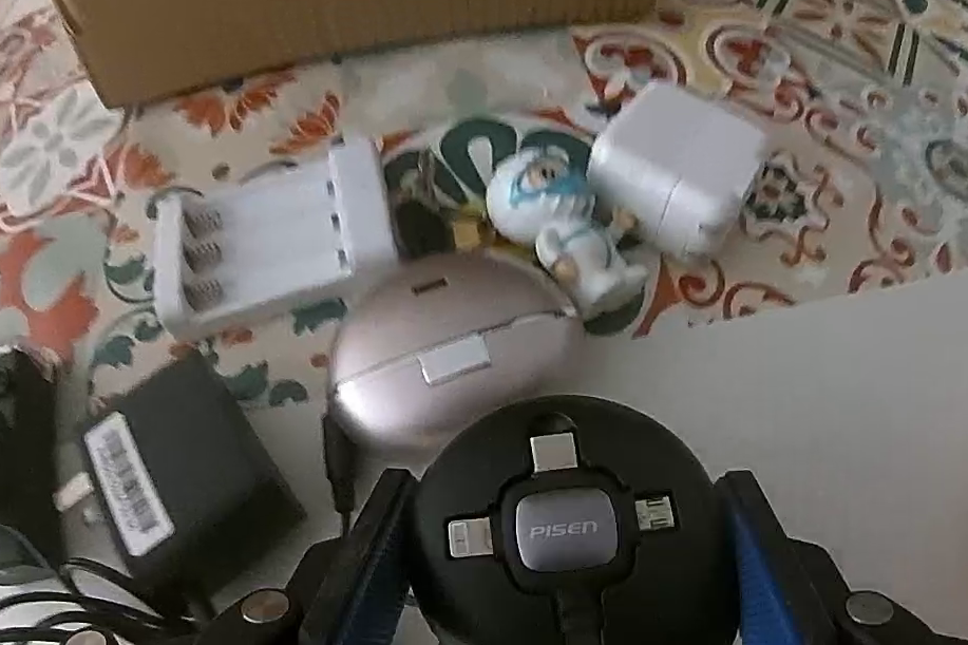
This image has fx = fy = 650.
Query: If pixel size alone were used to judge real size, would that method overestimate or underestimate the white cube charger at (x=681, y=162) relative to the black adapter at (x=194, y=499)? Answer in JSON.
Result: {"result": "underestimate"}
Query: Does a tool sliding straight from the white cube charger at (x=681, y=162) to the black adapter at (x=194, y=499) move toward the image's left edge? Answer in JSON.
Result: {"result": "yes"}
Query: Of left or right, which half of the picture lacks the white battery charger at (x=247, y=252)? Answer in JSON.
Result: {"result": "right"}
Query: Would the black adapter at (x=194, y=499) be in the half of this photo touching the neighbouring image if the neighbour went on the right? Answer in JSON.
Result: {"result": "no"}
Query: To crop the black adapter at (x=194, y=499) out of the photo while keeping the white battery charger at (x=247, y=252), which edge should you trim from: top or bottom? Answer in JSON.
Result: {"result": "bottom"}
Query: To give the white cube charger at (x=681, y=162) more sideways clearance from the white battery charger at (x=247, y=252), which way should the white cube charger at (x=681, y=162) be slid in the image, right or left? Answer in JSON.
Result: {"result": "right"}
